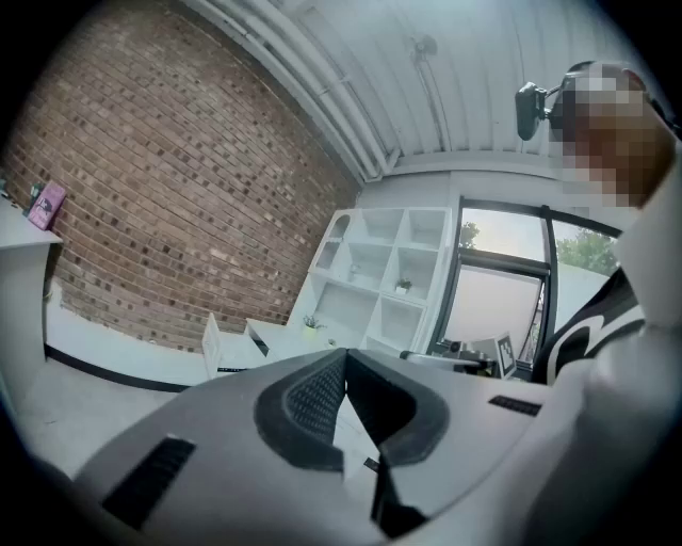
Find which of the point at (371, 126) and the point at (476, 245) lies farther from the camera. -> The point at (371, 126).
Between the point at (371, 126) and the point at (217, 335), how far is it? Roughly is fine. -> 2.3 m.
Next, the distance between the point at (256, 208) and the point at (476, 245). Roughly is fine. -> 1.8 m.
distance from the point at (306, 295) to the point at (313, 165)? Roughly is fine. -> 1.2 m.
